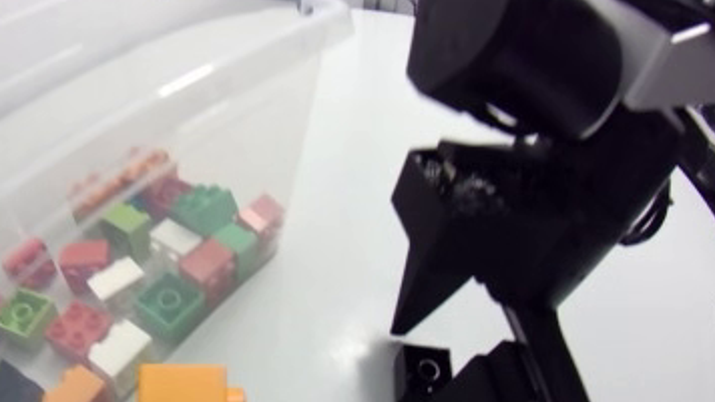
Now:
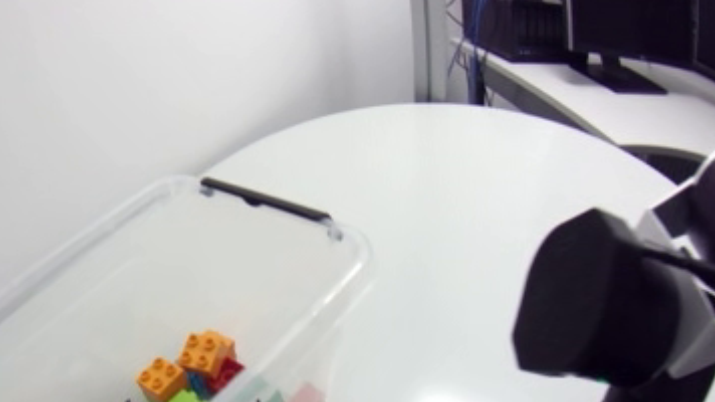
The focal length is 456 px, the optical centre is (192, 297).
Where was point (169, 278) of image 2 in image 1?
[111, 83]
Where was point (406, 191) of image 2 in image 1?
[355, 71]
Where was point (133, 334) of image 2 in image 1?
[66, 139]
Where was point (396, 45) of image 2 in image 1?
out of view
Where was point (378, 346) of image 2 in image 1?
[334, 186]
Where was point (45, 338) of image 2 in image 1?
out of view
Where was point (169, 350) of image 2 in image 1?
[104, 170]
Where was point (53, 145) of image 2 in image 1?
out of view
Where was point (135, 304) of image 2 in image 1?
[72, 103]
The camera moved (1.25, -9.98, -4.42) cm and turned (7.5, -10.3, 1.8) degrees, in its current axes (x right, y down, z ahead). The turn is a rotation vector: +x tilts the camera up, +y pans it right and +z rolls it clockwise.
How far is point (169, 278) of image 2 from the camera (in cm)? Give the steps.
Same point in image 1: (111, 83)
Lens distortion: too large to triangulate
Depth ~ 37.5 cm
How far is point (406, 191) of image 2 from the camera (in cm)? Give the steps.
Same point in image 1: (355, 71)
Lens distortion: too large to triangulate
Depth ~ 56.6 cm
